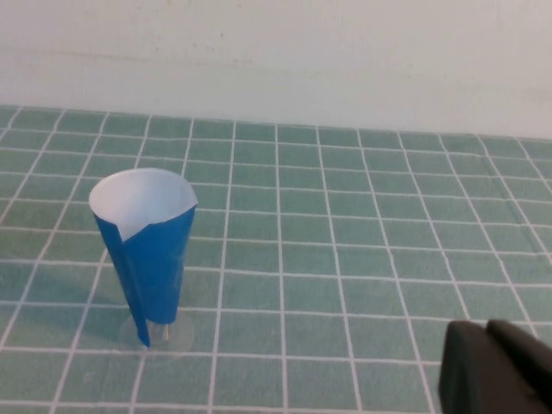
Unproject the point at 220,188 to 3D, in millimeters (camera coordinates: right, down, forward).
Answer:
(-44, -23, 468)

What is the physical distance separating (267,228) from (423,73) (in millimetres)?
241

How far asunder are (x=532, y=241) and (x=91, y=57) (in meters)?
0.442

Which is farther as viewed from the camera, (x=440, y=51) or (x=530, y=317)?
(x=440, y=51)

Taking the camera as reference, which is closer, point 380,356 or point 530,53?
point 380,356

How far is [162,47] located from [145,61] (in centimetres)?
2.4

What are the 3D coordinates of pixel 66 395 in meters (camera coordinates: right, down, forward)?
(-0.119, 0.106, 0.308)

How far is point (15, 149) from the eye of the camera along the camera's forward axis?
0.486 meters

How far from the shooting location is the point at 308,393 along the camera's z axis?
32.3cm

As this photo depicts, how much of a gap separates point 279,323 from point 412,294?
0.348 feet

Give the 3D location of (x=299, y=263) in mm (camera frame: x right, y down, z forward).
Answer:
(24, 38, 406)

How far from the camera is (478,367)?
9.1cm

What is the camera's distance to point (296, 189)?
477 mm

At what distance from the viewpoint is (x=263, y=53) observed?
51.3 cm

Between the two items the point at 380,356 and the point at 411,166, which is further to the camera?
the point at 411,166

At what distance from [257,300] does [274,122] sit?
0.815 feet

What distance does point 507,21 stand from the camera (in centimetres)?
49.9

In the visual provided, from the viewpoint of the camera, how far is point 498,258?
1.418 ft

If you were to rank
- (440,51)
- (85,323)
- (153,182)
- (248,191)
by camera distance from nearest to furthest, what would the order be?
(153,182) → (85,323) → (248,191) → (440,51)

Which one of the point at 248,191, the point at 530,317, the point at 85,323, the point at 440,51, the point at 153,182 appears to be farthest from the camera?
the point at 440,51

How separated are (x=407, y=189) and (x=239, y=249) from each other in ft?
0.598

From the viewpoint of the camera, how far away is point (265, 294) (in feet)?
1.243

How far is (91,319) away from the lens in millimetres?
349
